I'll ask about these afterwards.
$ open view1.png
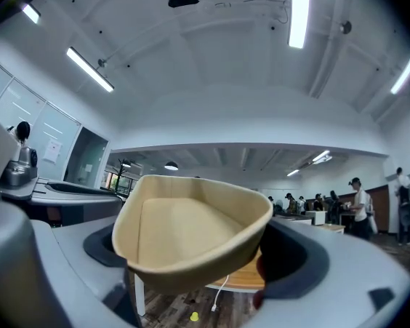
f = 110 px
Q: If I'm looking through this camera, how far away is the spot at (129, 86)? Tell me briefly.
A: Roughly 7.4 feet.
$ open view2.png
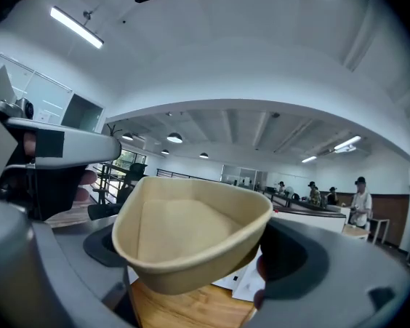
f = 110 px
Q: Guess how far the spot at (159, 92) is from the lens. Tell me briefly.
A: Estimated at 5.6 feet.
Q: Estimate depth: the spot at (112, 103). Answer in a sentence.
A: The depth is 7.4 feet.
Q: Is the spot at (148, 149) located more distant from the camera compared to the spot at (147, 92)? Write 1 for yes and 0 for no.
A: 1
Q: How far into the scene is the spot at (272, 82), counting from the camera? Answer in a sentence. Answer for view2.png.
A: The camera is 3.7 feet from the spot at (272, 82).
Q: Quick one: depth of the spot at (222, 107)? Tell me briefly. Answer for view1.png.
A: 7.1 feet.
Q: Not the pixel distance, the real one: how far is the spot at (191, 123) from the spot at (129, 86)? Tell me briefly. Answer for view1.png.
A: Just about 7.2 feet.
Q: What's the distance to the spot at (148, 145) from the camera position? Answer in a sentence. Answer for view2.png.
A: I'd say 18.5 feet.
